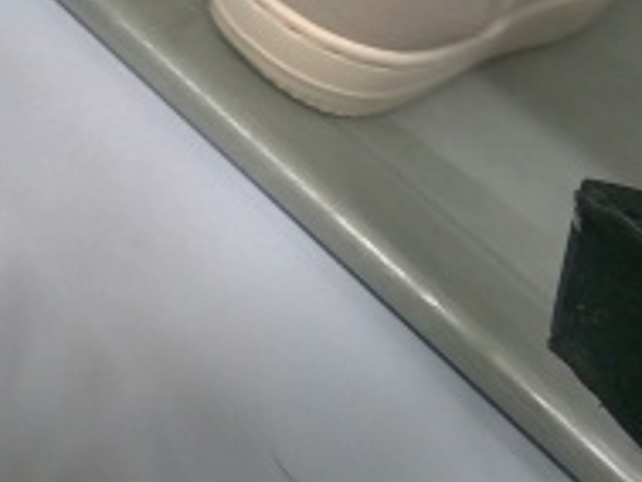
Q: How far into the scene is the point at (388, 49), counting from the camera?
A: 6.3 inches
Q: How far into the scene is the point at (599, 480), counting from the camera?
A: 5.7 inches
Q: How far into the scene is the point at (222, 330), counting from the camera?
A: 5.4 inches
Q: How far into the scene is the point at (96, 157), counting from the camera?
A: 5.8 inches
Q: How far into the scene is the point at (630, 239), counting from the camera?
A: 3.4 inches
